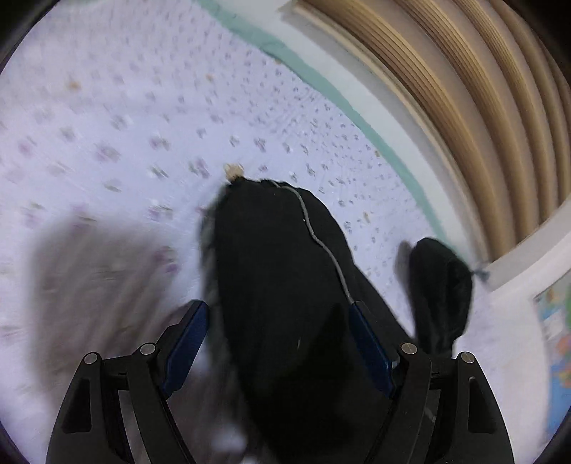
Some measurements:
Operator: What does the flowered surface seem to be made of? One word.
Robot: Fabric
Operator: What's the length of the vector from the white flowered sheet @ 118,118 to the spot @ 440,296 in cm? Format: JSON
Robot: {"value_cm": 47.2}
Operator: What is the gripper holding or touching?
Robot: Black material lies between its jaws, but it's unclear whether they are gripping it.
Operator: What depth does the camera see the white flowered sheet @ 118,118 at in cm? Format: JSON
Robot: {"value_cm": 12.3}
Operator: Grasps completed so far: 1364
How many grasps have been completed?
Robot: 1364 grasps
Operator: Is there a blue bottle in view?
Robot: No, there isn't one.
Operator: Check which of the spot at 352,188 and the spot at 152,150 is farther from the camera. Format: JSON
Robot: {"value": "spot at 352,188"}
